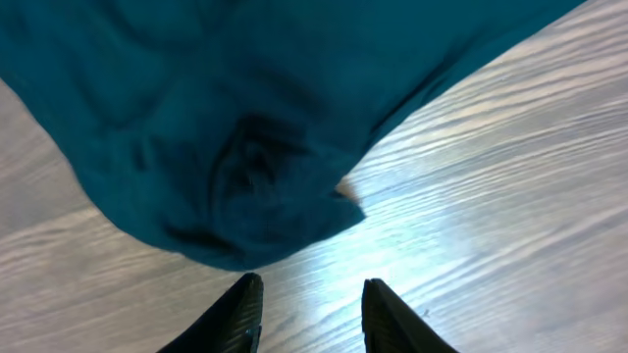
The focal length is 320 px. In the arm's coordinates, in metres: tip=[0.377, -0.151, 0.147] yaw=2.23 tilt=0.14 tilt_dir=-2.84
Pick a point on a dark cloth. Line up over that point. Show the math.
Dark cloth: pixel (212, 104)
Where the gripper would land: (305, 168)
Gap right in the picture ≈ -0.064 m
Gap up in the picture ≈ 0.040 m
Picture right, in the arm's axes = (cos(yaw), sin(yaw)) = (cos(2.23), sin(2.23)) = (-0.612, 0.790)
Picture up, in the arm's axes = (-sin(yaw), cos(yaw)) = (-0.790, -0.612)
Move = gap right × picture right + gap up × picture up = -0.064 × (-0.612, 0.790) + 0.040 × (-0.790, -0.612) = (0.008, -0.075) m
Target = tip + move = (0.377, -0.151) + (0.008, -0.075) = (0.385, -0.226) m
Length of the move = √(0.008² + (-0.075)²) = 0.075 m
Lined up before moving (within 0.02 m)? 0.075 ≥ 0.02, so no
